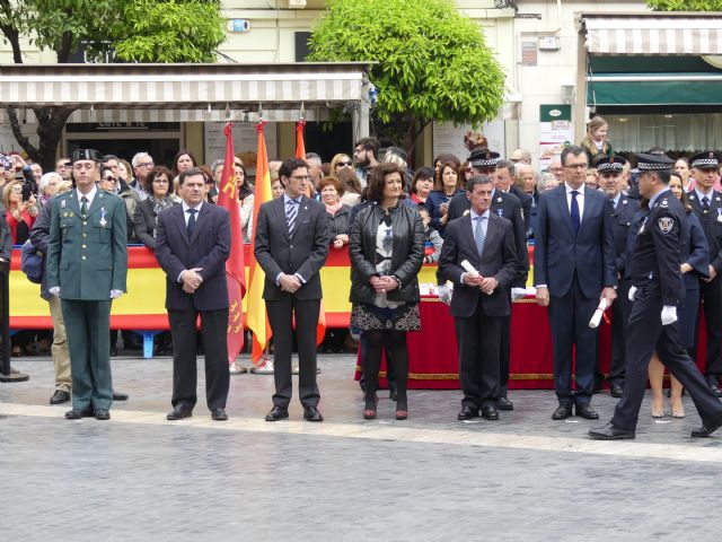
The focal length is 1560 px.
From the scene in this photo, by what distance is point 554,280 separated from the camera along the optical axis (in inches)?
484

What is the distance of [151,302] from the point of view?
16.4m

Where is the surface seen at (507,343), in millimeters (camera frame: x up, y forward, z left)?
(-596, 12820, -1197)

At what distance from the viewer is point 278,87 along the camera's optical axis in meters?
18.7

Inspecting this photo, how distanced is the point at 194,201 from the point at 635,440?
155 inches

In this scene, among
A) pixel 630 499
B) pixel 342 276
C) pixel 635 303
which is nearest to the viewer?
pixel 630 499

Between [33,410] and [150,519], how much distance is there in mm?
4503

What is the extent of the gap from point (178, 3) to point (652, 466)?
16.4 m

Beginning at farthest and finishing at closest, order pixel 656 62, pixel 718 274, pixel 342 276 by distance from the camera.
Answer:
1. pixel 656 62
2. pixel 342 276
3. pixel 718 274

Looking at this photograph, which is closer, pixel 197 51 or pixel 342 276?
pixel 342 276

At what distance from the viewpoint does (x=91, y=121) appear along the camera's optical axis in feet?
71.5

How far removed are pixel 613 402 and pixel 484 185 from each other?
230 centimetres

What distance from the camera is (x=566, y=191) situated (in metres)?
12.4

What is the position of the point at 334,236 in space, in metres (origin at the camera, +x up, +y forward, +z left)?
(0.35, 15.73, 0.27)

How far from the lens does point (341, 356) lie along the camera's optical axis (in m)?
16.3

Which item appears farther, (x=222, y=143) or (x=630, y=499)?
(x=222, y=143)

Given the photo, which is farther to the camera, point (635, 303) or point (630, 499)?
point (635, 303)

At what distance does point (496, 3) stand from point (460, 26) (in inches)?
127

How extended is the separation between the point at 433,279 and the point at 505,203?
256 cm

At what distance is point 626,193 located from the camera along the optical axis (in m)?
13.8

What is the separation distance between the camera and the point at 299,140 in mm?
16016

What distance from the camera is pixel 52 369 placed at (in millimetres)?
15492

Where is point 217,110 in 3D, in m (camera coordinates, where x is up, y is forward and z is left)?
(2.05, 20.00, 1.84)
